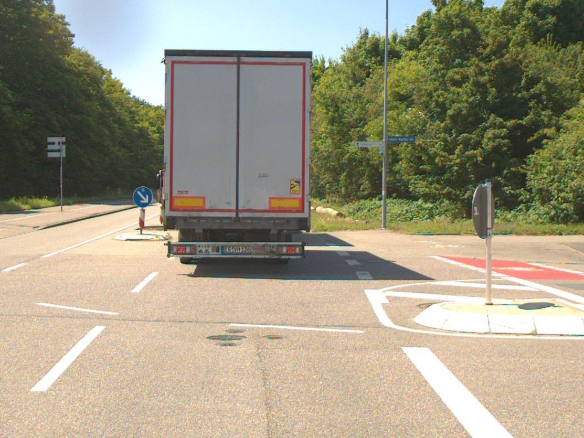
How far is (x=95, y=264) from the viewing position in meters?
16.9

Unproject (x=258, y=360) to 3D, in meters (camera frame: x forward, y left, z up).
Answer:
(7.53, 0.30, -1.19)

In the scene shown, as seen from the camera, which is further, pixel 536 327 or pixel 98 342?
pixel 536 327

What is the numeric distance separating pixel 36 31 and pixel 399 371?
65137 millimetres

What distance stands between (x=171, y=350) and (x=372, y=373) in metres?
2.01

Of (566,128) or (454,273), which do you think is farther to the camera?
(566,128)

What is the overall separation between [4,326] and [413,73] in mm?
33961

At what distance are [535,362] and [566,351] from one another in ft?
2.51

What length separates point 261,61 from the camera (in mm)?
14071

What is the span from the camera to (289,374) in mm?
7077

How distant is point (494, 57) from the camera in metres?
33.4

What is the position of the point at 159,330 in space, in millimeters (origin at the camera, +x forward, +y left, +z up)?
(9085, 1423, -1137)

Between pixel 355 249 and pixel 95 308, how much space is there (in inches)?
475

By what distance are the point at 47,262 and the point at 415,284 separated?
25.5ft

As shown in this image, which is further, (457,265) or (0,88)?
(0,88)

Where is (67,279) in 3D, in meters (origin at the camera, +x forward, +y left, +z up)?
(13.96, 3.72, -0.95)

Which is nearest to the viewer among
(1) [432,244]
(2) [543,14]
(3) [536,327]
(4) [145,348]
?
(4) [145,348]

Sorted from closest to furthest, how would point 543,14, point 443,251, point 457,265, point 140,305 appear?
point 140,305, point 457,265, point 443,251, point 543,14

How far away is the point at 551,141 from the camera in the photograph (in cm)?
3061

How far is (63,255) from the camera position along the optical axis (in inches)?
748

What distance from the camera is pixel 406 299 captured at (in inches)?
457

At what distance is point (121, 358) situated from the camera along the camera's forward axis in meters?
7.48

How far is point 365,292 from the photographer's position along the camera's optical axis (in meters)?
12.4
